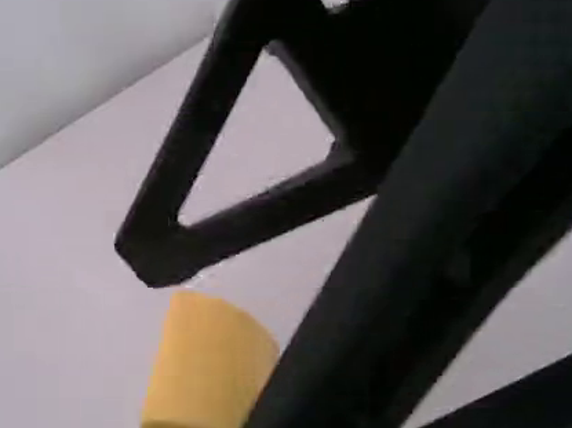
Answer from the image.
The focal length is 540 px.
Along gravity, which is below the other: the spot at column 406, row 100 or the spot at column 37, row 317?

spot at column 37, row 317

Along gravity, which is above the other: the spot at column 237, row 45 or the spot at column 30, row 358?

spot at column 237, row 45

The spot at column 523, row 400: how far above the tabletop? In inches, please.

8.0

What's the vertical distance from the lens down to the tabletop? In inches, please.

10.1

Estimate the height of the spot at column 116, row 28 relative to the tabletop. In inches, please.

1.7

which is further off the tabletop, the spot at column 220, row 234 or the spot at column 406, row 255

spot at column 406, row 255

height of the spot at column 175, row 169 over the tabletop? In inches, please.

7.2

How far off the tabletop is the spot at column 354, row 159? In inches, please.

6.7

